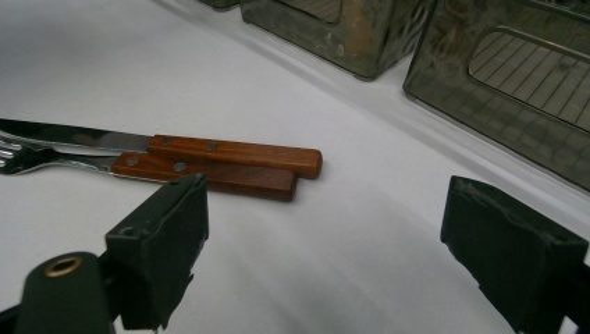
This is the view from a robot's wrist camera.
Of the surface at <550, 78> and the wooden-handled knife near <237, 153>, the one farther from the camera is the surface at <550, 78>.
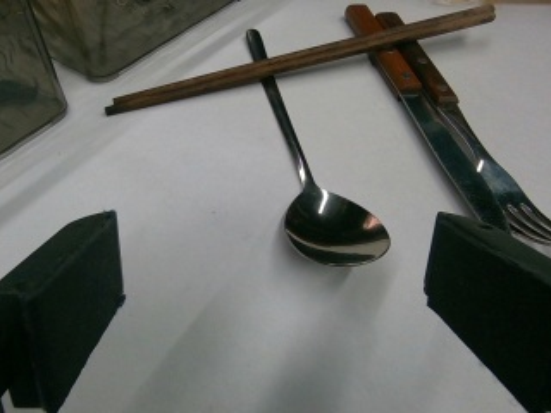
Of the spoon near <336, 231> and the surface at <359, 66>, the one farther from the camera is the surface at <359, 66>.
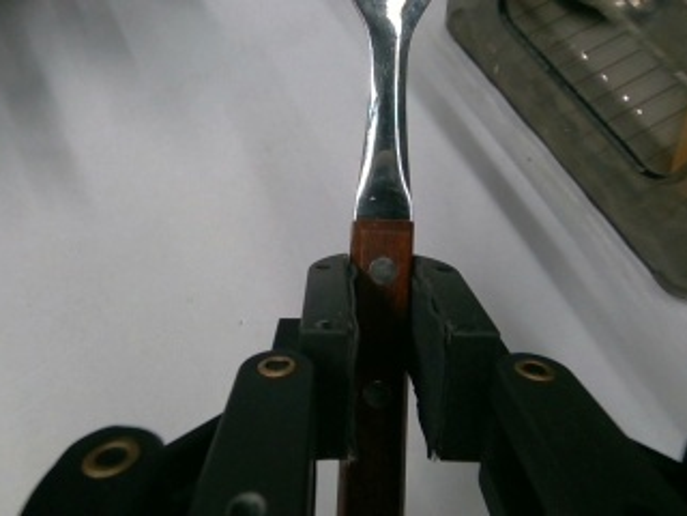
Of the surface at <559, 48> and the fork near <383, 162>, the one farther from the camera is the surface at <559, 48>.
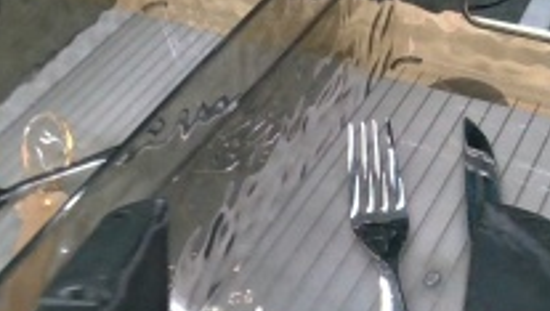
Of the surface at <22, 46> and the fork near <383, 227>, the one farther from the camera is the surface at <22, 46>.
